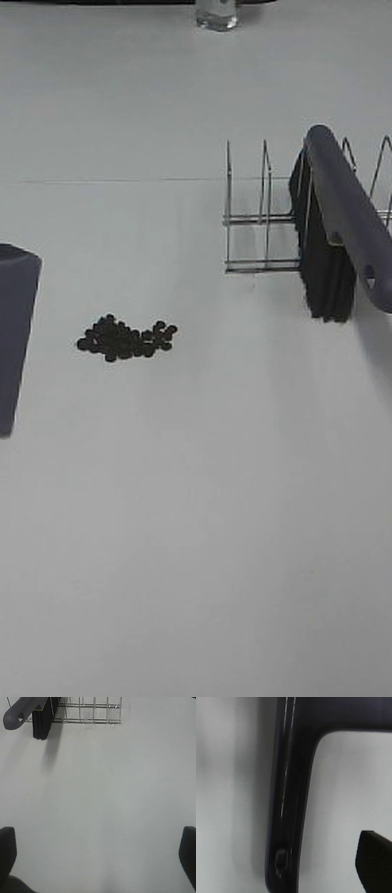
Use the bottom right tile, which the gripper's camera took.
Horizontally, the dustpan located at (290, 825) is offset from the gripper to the right.
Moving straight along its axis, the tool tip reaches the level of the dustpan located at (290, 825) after 9.2cm.
